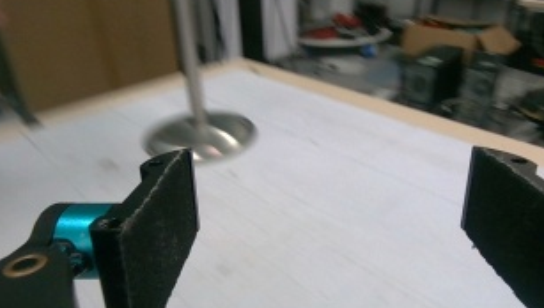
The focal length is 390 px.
Estimate the distance from the camera to the spot at column 176, row 294. Answer in inches. Reply in plain English. Approximately 11.7 inches.
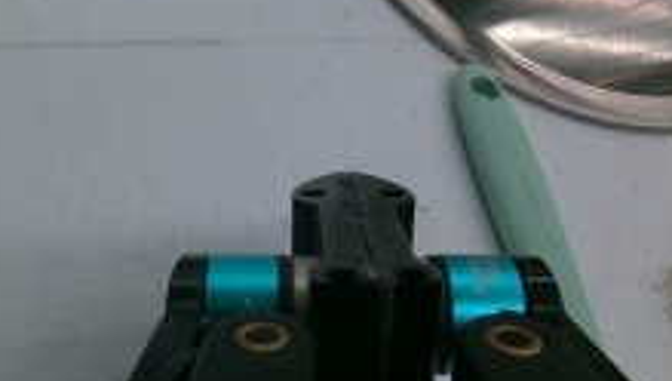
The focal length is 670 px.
Estimate the distance from the camera to the spot at column 566, row 4. Answer in inches. Reply in plain English. Approximately 7.7 inches.
